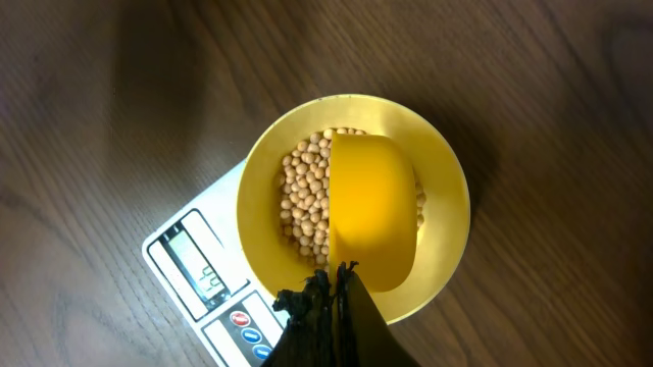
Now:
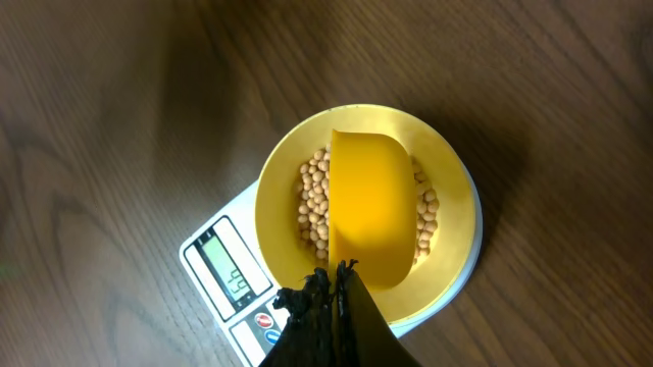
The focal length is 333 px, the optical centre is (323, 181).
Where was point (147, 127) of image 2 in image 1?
[98, 108]
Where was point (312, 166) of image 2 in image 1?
[295, 158]
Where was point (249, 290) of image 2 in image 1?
[223, 287]
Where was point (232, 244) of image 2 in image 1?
[203, 239]
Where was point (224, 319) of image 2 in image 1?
[196, 318]
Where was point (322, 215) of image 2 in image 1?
[307, 210]
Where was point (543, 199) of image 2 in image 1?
[518, 191]
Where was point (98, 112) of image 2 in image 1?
[34, 87]
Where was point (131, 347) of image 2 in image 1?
[86, 352]
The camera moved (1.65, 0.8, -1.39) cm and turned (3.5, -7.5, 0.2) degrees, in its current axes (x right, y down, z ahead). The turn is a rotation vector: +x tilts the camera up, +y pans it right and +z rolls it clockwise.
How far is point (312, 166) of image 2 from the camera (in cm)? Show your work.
In image 1: (295, 158)
Lens distortion: small
Without the rotation = (295, 158) rotated by (-3.5, 7.5, -0.2) degrees = (339, 178)
Parallax in x = 339 - 312 = 27 px
Pixels from centre = 339 - 323 = 16 px
Depth = (focal length * move right - pixels from centre * move ahead) / parallax = (333 * 1.65 - 16 * (-1.39)) / 27 = (549.45 - (-22.24)) / 27 = 571.69 / 27 = 21.2 cm
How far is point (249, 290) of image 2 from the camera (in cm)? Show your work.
In image 1: (223, 287)
Lens distortion: small
Without the rotation = (223, 287) rotated by (-3.5, 7.5, -0.2) degrees = (268, 307)
Parallax in x = 268 - 249 = 19 px
Pixels from centre = 268 - 323 = -55 px
Depth = (focal length * move right - pixels from centre * move ahead) / parallax = (333 * 1.65 - (-55) * (-1.39)) / 19 = (549.45 - 76.45) / 19 = 473 / 19 = 24.9 cm
